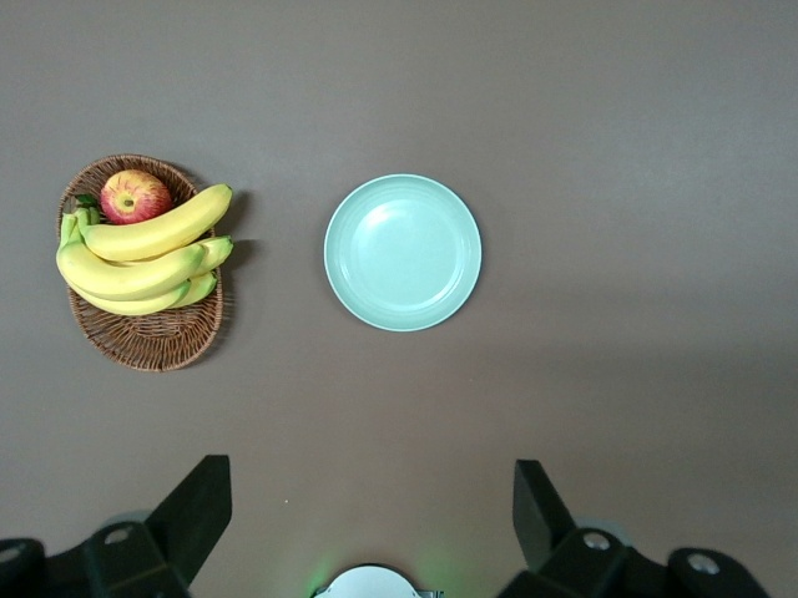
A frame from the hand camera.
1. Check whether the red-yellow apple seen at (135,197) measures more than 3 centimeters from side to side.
yes
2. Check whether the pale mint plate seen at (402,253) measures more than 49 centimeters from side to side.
no
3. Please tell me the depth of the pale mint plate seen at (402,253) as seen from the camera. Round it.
63 centimeters
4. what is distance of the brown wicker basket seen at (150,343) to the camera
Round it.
66 centimeters
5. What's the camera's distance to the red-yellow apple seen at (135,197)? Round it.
56 centimeters
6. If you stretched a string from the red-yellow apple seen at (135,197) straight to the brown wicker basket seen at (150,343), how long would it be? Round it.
20 centimeters
